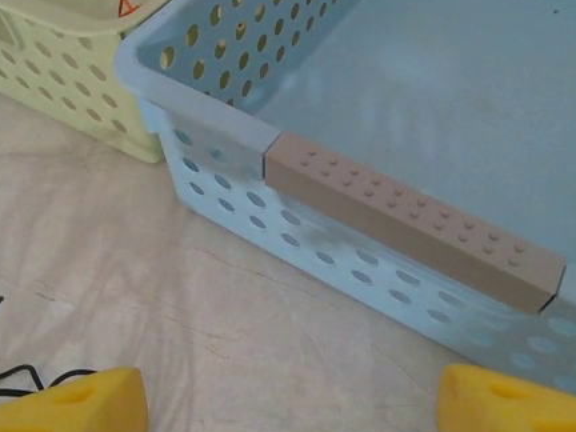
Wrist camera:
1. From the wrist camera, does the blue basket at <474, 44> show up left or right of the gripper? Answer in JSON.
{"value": "right"}
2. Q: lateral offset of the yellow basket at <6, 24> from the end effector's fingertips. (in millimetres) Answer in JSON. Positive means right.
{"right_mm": -110}
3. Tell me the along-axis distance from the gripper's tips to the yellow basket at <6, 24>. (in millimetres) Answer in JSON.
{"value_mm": 142}
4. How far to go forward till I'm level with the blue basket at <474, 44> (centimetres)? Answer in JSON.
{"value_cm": 24.1}
